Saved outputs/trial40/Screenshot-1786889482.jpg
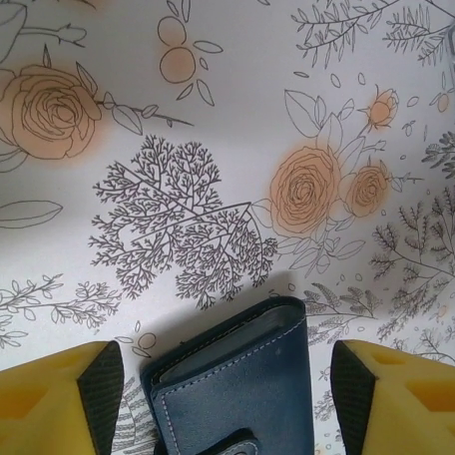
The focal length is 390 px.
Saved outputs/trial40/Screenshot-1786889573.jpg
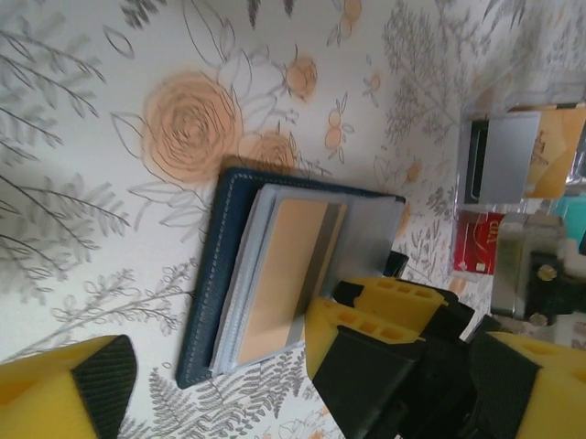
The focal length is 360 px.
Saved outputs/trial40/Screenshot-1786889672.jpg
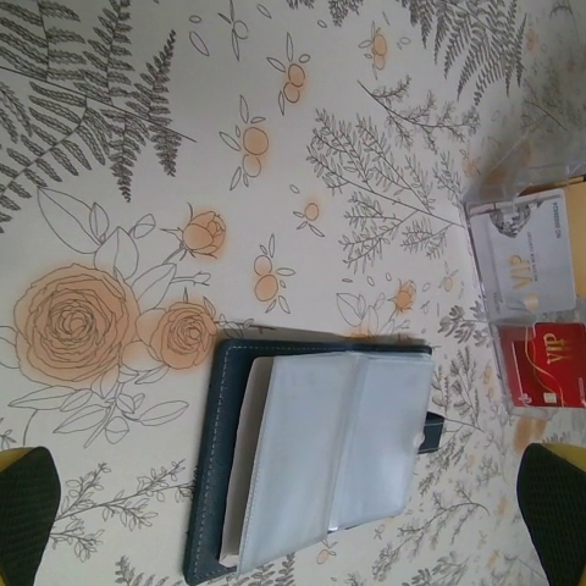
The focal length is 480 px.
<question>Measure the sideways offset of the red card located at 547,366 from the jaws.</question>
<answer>0.201 m right</answer>
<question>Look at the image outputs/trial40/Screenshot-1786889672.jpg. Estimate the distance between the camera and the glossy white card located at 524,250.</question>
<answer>0.308 m</answer>
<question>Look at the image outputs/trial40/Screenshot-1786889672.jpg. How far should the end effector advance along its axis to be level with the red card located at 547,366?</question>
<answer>0.228 m</answer>
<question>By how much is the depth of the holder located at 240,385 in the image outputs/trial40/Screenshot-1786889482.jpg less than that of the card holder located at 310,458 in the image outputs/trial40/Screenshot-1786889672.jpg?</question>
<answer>0.067 m</answer>
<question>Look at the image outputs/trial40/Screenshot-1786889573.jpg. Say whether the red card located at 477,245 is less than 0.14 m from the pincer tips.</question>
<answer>No</answer>
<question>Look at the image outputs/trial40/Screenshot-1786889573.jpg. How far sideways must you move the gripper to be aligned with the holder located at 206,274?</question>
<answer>0.039 m left</answer>
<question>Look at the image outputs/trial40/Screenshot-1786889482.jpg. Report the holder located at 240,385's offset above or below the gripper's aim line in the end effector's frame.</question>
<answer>0.059 m down</answer>
